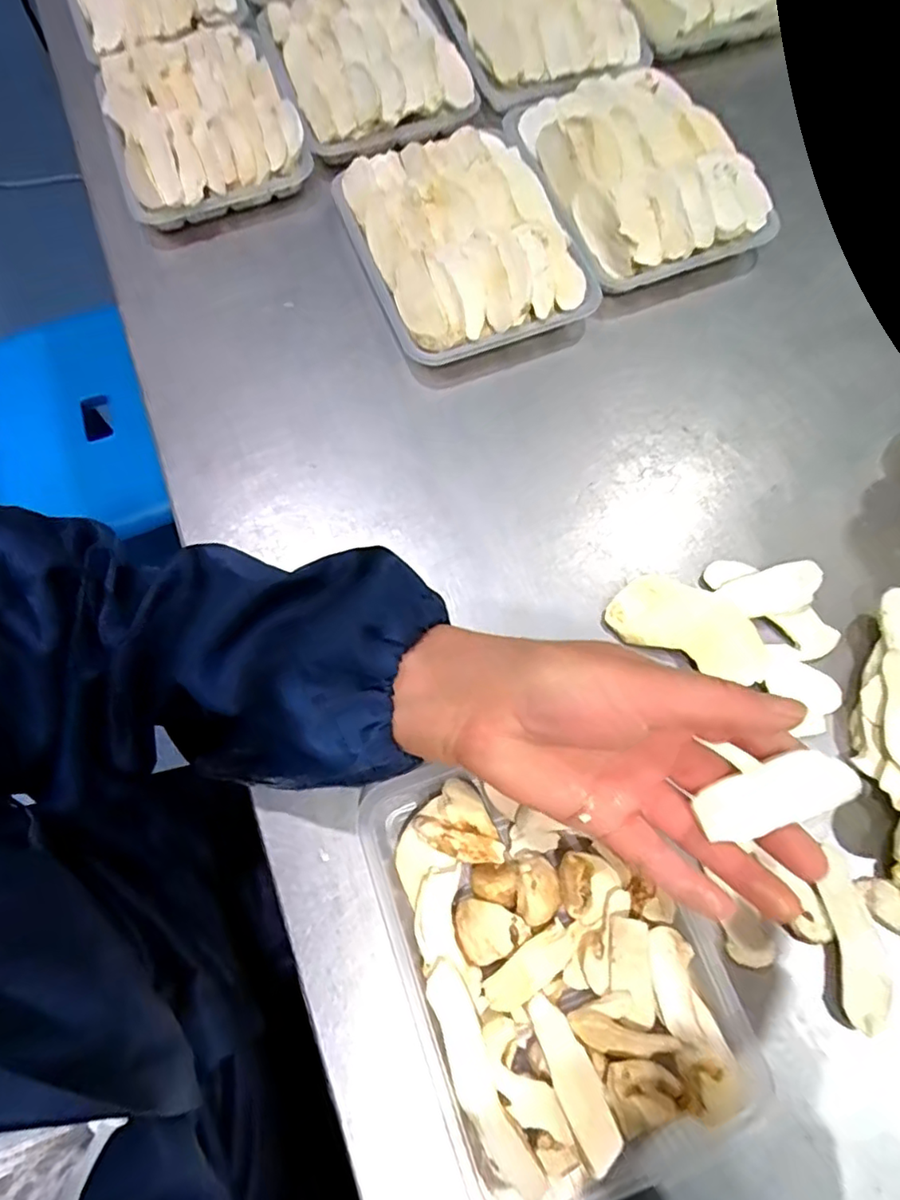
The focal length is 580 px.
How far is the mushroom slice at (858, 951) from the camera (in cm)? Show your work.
Edge pixels: (833, 846), (873, 1036)
Physical span ≈ 9.1 cm
Apparent span = sqrt((873 - 833)^2 + (1036 - 846)^2) = 194 px
Distance from the camera = focal length * physical span / apparent span = 580 * 9.1 / 194 = 27.2 cm
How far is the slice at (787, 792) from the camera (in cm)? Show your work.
Edge pixels: (701, 828), (853, 770)
Physical span ≈ 6.5 cm
Apparent span = sqrt((853 - 701)^2 + (828 - 770)^2) = 163 px
Distance from the camera = focal length * physical span / apparent span = 580 * 6.5 / 163 = 23.1 cm
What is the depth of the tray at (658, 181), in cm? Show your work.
Edge pixels: (584, 79), (700, 269)
Physical span ≈ 16.4 cm
Apparent span = sqrt((700 - 584)^2 + (269 - 79)^2) = 223 px
Distance from the camera = focal length * physical span / apparent span = 580 * 16.4 / 223 = 42.7 cm
